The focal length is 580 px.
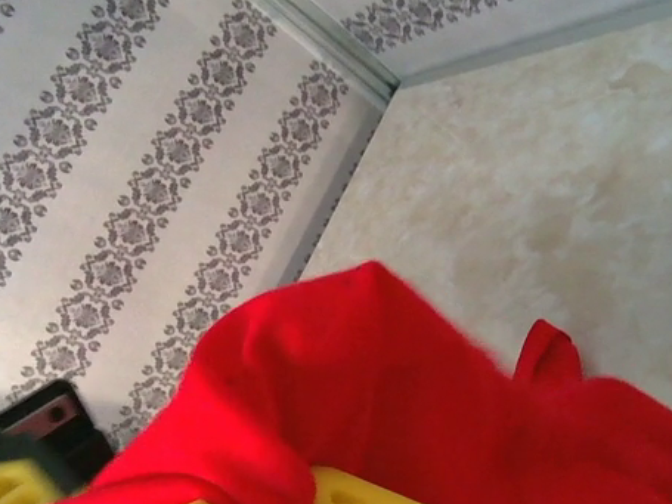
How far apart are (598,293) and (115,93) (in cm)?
57.5

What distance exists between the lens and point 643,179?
42.8 cm

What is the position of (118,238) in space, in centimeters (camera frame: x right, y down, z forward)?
(-27.2, -1.7, 71.2)

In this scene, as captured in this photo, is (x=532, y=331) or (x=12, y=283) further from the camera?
(x=12, y=283)

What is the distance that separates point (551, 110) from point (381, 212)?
215 millimetres

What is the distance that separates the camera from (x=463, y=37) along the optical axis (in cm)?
70.5

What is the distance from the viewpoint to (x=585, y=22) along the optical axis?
0.579 metres

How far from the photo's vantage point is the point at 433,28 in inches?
28.28

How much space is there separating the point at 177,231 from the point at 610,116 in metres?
0.508

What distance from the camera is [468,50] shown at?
721 millimetres

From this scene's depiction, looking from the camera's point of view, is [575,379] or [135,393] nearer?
[575,379]

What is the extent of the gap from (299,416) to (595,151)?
0.453m

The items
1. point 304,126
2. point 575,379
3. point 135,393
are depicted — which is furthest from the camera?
point 304,126

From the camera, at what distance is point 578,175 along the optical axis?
0.477m

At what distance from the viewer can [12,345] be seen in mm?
659

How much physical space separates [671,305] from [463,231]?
211mm

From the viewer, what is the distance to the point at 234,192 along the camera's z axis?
785 mm

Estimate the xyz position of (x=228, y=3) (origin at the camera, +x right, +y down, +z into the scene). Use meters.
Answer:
(-0.140, -0.321, 0.755)

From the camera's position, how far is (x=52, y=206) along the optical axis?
67.0 cm

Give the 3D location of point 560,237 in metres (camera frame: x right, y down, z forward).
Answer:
(0.171, -0.011, 0.459)

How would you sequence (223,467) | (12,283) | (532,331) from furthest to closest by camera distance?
1. (12,283)
2. (532,331)
3. (223,467)

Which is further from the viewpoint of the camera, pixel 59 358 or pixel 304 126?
pixel 304 126

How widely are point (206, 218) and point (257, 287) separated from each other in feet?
0.404
